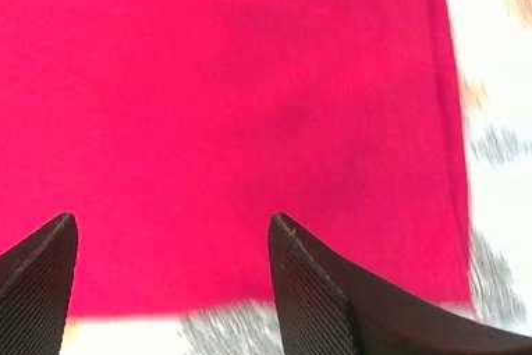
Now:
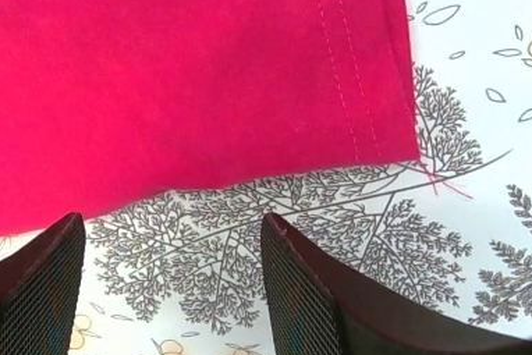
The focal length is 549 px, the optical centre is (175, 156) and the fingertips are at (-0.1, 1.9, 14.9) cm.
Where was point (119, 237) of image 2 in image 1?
[206, 339]
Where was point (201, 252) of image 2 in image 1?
out of view
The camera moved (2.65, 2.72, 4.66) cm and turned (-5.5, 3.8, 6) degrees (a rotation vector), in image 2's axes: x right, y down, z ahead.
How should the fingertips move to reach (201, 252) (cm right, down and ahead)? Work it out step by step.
In image 1: out of view, so can't triangulate
Depth ≈ 21.9 cm
Right of the camera = (x − centre x) × depth / focal length = (201 − 175) × 21.9 / 549 = 1.0 cm
Down from the camera = (y − centre y) × depth / focal length = (252 − 156) × 21.9 / 549 = 3.8 cm
From the fingertips = (right, down, depth) − fingertips = (1.0, 3.8, 21.9) − (-0.1, 1.9, 14.9) = (1.1, 1.9, 7.0) cm
Between the fingers? no
